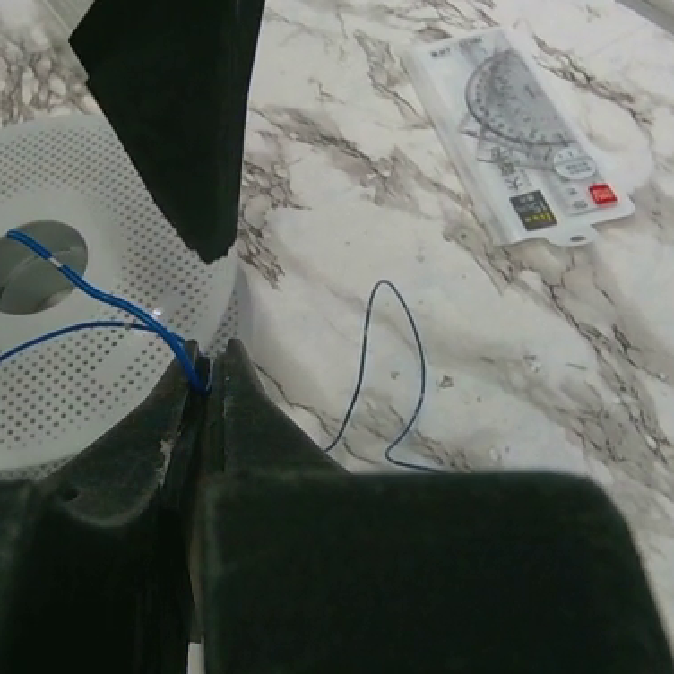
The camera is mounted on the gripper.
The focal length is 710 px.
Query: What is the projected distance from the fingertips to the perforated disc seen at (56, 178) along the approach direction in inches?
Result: Around 7.5 inches.
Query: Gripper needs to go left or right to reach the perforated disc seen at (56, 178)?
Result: Left.
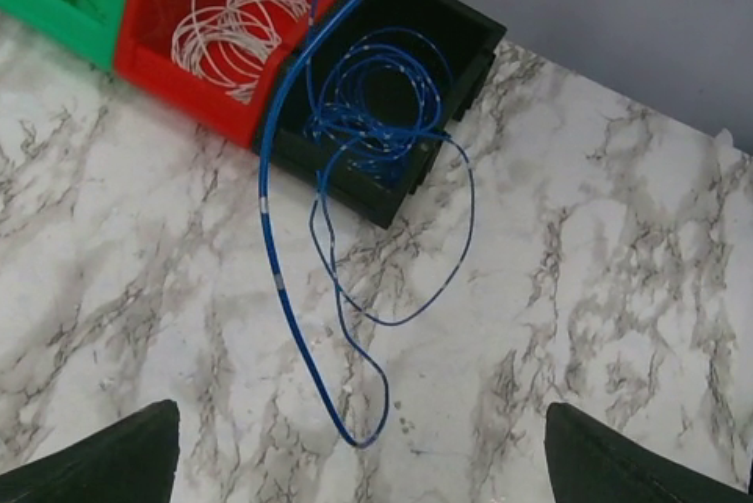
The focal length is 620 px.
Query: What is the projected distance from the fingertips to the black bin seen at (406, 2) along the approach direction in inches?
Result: Around 17.3 inches.
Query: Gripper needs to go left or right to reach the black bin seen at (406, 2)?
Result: Right.
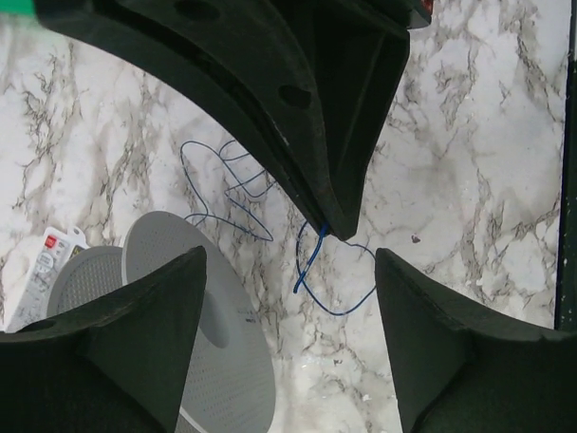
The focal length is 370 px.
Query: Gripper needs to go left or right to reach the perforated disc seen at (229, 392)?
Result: Left.
